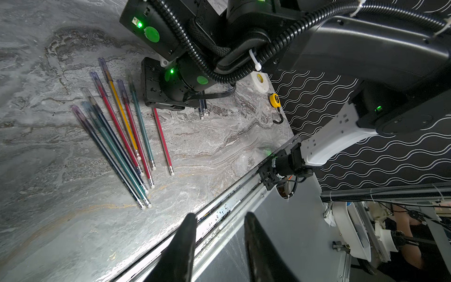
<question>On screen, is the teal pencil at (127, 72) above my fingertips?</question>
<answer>Yes.</answer>
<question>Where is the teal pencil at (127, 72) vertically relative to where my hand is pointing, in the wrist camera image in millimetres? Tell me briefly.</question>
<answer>Just 47 millimeters up.</answer>
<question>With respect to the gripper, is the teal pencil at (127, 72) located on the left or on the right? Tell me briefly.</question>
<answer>Left for the teal pencil at (127, 72).</answer>
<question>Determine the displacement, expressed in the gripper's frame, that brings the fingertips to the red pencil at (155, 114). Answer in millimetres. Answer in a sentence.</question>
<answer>Measured from the fingertips in the tool frame, the red pencil at (155, 114) lies 138 millimeters to the left, 27 millimeters down and 250 millimeters forward.</answer>
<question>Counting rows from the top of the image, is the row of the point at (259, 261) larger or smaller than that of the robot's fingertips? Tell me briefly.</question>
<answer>The row number is larger for the point at (259, 261).</answer>
